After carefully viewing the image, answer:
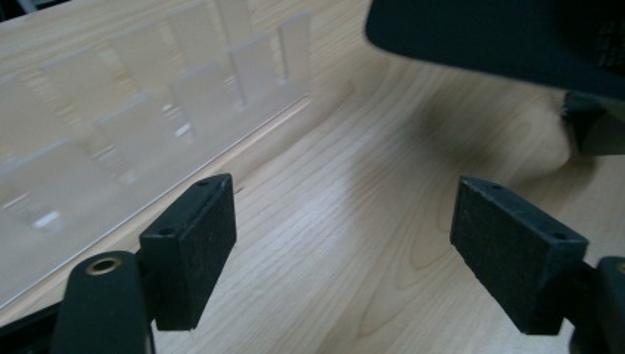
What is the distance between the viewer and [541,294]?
74 millimetres

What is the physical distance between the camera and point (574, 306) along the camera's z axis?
7.1cm

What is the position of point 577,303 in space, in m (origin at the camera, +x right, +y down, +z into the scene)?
(0.058, 0.028, 0.070)

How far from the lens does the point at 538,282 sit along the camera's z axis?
7.4cm

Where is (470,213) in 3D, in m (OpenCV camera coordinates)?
(0.052, 0.012, 0.105)

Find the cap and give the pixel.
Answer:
[500,37]

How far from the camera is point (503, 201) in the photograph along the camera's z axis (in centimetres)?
9.0

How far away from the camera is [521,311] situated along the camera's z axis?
80 mm

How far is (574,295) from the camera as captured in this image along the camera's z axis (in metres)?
0.070

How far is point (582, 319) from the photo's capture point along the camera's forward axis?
69 mm

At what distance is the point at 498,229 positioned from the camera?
0.286 ft
